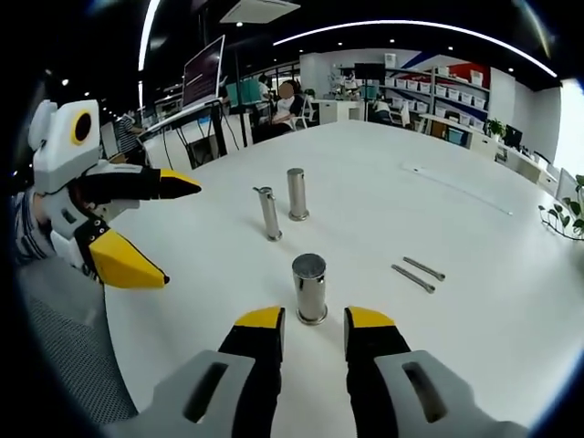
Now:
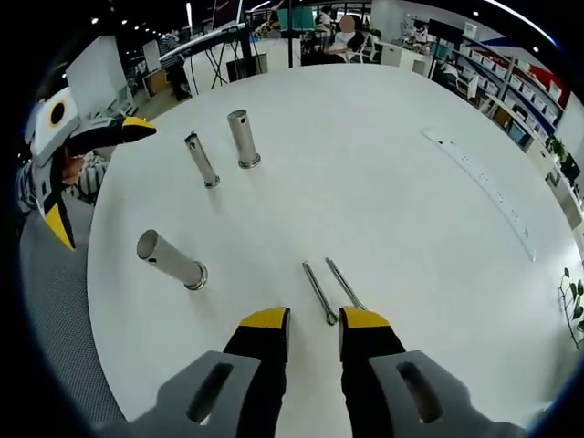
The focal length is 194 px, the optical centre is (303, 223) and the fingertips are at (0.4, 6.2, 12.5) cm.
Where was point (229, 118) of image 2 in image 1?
[289, 174]
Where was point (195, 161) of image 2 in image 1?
[264, 215]
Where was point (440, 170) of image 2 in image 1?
[426, 189]
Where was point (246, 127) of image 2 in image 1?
[302, 182]
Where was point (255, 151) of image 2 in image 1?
[305, 205]
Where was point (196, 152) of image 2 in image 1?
[268, 205]
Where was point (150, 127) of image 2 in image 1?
[193, 183]
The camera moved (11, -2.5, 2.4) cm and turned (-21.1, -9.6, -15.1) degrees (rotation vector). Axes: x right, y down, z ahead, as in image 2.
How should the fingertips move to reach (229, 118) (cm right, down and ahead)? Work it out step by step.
In image 1: (289, 174)
Lens distortion: too large to triangulate
Depth by eye ≈ 15.5 cm
Right of the camera ≈ -7.0 cm
Down from the camera ≈ -10.0 cm
From the fingertips = (right, down, depth) - fingertips = (-7.0, -10.0, 15.5) - (0.4, 6.2, 12.5) = (-7.4, -16.2, 3.0) cm
If I closed now, would that point be between the fingertips? no
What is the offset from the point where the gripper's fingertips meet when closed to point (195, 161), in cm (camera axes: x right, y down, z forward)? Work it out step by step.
In image 1: (264, 215)
Lens distortion: too large to triangulate
Depth by eye ≈ 16.0 cm
Right of the camera ≈ -10.5 cm
Down from the camera ≈ -6.0 cm
From the fingertips = (right, down, depth) - fingertips = (-10.5, -6.0, 16.0) - (0.4, 6.2, 12.5) = (-10.9, -12.2, 3.5) cm
If I closed now, would that point be between the fingertips? no
